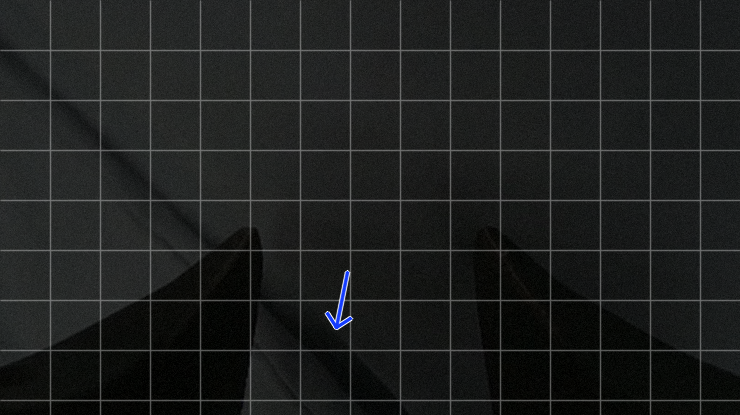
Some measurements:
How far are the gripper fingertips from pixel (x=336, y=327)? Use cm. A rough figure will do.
3
